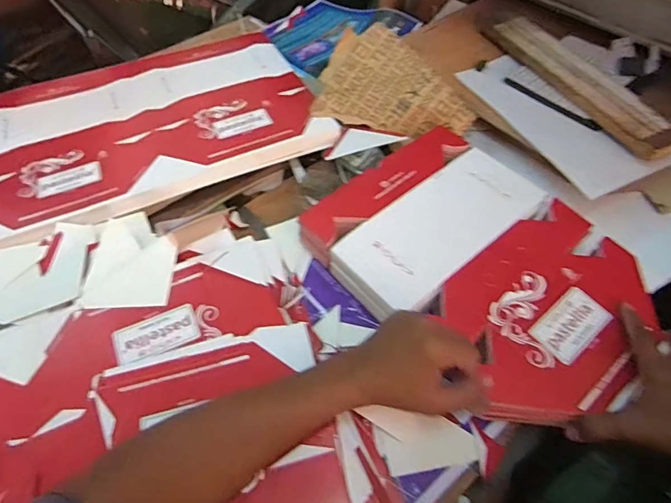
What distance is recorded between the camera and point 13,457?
0.405m

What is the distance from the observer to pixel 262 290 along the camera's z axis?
0.523 m

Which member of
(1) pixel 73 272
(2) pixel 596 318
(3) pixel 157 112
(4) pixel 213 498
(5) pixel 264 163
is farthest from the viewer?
(3) pixel 157 112

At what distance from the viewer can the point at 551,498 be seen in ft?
1.809

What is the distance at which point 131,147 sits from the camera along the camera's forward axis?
67.9cm

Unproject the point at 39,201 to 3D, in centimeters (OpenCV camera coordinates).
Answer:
(-42.3, -7.1, 61.9)

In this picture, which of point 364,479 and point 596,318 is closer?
point 364,479

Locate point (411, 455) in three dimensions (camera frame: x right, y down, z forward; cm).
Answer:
(7.7, 21.0, 45.0)

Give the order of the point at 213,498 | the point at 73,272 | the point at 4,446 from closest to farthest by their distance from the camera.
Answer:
the point at 213,498, the point at 4,446, the point at 73,272

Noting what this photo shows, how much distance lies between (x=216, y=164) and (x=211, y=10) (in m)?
0.582

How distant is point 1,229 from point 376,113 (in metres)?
0.560

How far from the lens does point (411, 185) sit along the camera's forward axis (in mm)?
580

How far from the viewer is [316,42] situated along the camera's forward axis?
90.7 cm

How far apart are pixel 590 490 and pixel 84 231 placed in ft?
2.337

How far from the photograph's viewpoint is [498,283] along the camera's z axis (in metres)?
0.495

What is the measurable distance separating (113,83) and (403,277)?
2.170ft

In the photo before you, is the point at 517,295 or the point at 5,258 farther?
the point at 5,258

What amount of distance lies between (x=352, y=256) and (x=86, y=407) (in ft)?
1.061

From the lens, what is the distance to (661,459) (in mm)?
407

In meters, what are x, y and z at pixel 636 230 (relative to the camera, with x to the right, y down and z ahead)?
(0.418, -0.029, 0.616)

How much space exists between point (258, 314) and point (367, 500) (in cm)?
21.7

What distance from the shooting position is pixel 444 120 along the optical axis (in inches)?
26.71
